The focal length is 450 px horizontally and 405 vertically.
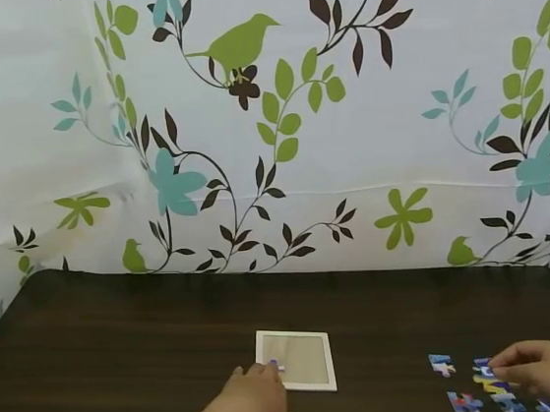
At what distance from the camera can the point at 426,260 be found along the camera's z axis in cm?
84.5

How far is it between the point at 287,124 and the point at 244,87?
0.280ft

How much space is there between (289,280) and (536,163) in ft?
1.512

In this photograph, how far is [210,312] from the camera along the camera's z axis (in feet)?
2.548

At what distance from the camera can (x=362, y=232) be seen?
0.766 metres

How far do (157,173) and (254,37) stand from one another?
0.247 metres

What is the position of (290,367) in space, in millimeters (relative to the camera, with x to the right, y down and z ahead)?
(21, 251, 660)

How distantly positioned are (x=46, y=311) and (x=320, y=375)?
461 mm

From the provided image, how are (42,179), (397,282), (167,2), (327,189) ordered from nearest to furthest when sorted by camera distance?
(167,2)
(42,179)
(327,189)
(397,282)

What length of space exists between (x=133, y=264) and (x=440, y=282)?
0.558 metres

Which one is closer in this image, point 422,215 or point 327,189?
point 327,189

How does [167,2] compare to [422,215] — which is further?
[422,215]

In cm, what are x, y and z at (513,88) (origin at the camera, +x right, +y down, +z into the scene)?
(32.7, -18.1, 63.4)

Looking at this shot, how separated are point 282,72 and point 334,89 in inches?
3.05

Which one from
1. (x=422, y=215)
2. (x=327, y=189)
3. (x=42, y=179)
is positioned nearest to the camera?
(x=42, y=179)

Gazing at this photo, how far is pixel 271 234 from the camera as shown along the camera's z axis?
0.738 meters

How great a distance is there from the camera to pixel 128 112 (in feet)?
1.936

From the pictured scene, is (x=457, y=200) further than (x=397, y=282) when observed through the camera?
No

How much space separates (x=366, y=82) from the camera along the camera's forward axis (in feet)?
1.979

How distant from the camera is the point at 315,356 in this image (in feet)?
2.244

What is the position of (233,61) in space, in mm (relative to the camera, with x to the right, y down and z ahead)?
(-52, -203, 552)

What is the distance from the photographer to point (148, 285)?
2.790ft

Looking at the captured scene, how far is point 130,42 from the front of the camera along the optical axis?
51.9 cm
